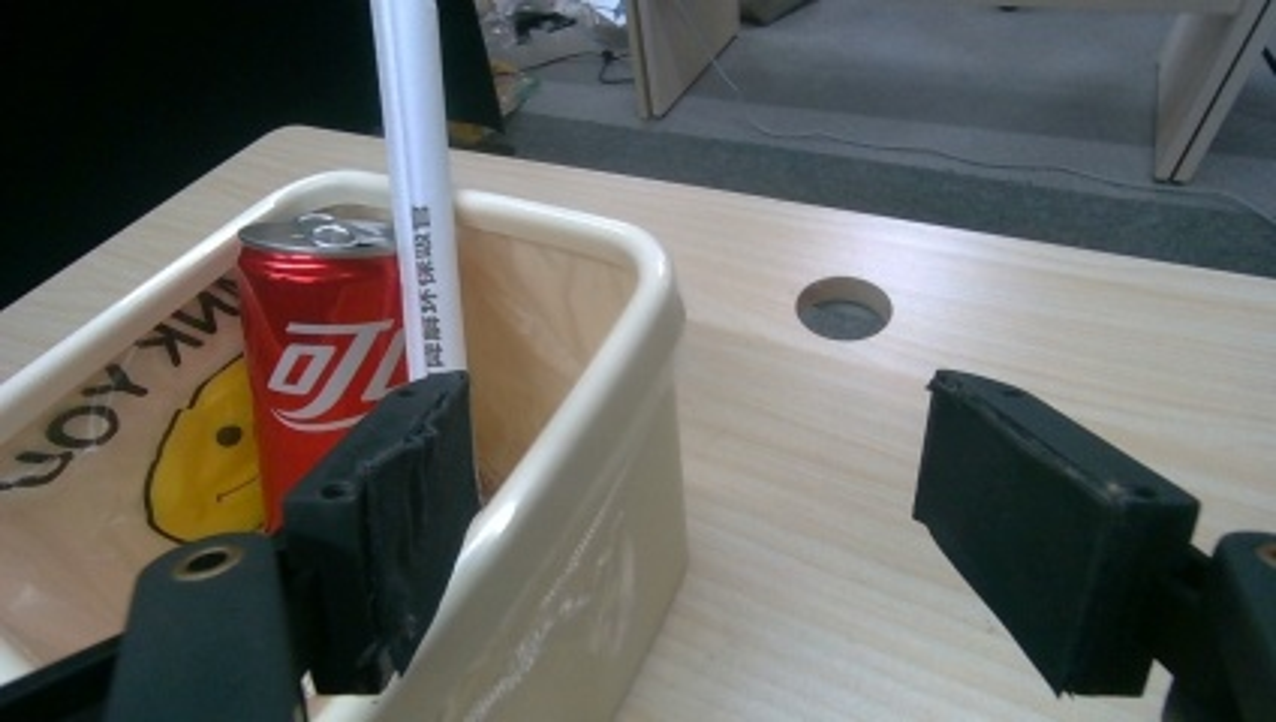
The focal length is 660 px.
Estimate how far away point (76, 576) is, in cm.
19.3
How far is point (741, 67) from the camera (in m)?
1.878
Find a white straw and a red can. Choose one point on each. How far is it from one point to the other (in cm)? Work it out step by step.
White straw: at (401, 112), depth ≈ 18.9 cm
Red can: at (320, 308), depth ≈ 18.9 cm
Difference across the image ≈ 6.1 cm
Depth difference = 18.9 − 18.9 = 0.0 cm
Straight-line distance = √(difference across the image² + depth difference²) = √(6.1² + 0.0²) = 6.1 cm
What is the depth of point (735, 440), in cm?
30.5
